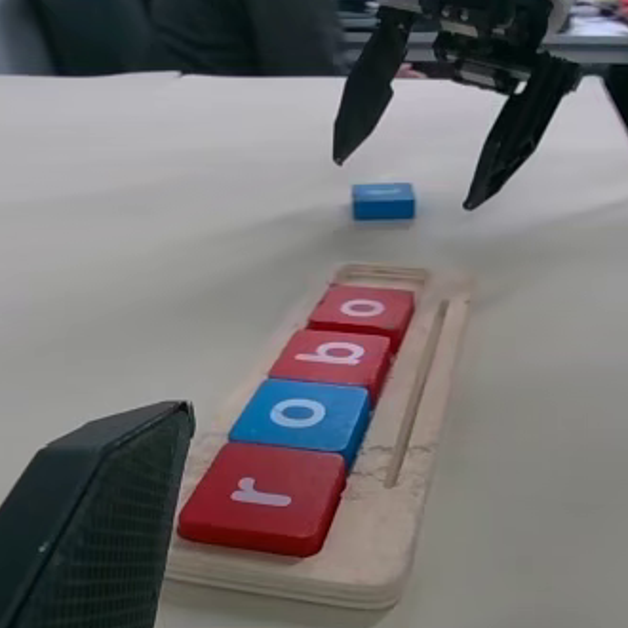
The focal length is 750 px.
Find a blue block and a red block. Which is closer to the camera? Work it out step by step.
Blue block: pixel (299, 415), depth ~ 18.9 cm
Red block: pixel (265, 497), depth ~ 16.2 cm
Comparison: 16.2 < 18.9
Closer: red block
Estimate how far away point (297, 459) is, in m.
0.173
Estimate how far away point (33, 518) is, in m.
0.065
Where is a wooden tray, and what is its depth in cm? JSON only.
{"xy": [362, 568], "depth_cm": 15.1}
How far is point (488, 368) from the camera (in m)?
0.234
